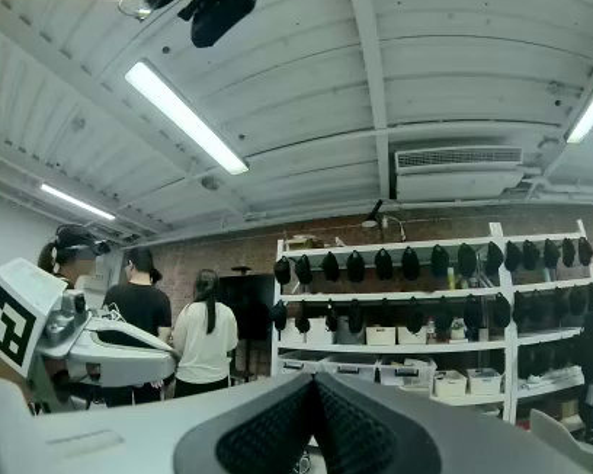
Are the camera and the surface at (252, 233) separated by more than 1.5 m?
Yep.
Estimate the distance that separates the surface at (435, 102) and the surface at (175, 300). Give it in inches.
164.2 in.
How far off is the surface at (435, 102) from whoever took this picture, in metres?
1.419 m.
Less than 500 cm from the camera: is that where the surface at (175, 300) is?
Yep.
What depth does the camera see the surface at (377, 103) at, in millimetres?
1399 mm.
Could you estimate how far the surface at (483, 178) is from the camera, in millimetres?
1660 mm.
